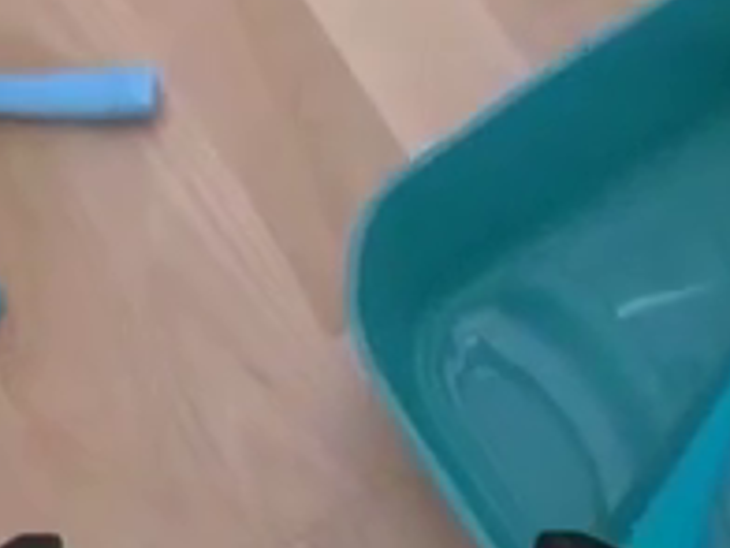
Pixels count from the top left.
Is the gap between the camera and the spot at (404, 236) smaller than 40 centimetres? (Y/N) Answer: Y
Is the gap between the camera and the spot at (579, 143) smaller than 20 centimetres? (Y/N) Answer: N
Is the gap between the camera and the spot at (545, 400) smaller than 80 centimetres? (Y/N) Answer: Y
Is the gap between the camera and the spot at (646, 50) smaller than 80 centimetres? (Y/N) Answer: Y
Is the gap between the camera and the spot at (229, 270) smaller than 30 centimetres? (Y/N) Answer: N
Is the gap between the camera and the spot at (407, 408) smaller than 50 centimetres? (Y/N) Answer: Y
depth of the spot at (448, 16)
(Unit: centimeters) Reply in plain English. Answer: The depth of the spot at (448, 16) is 39.0 centimetres.
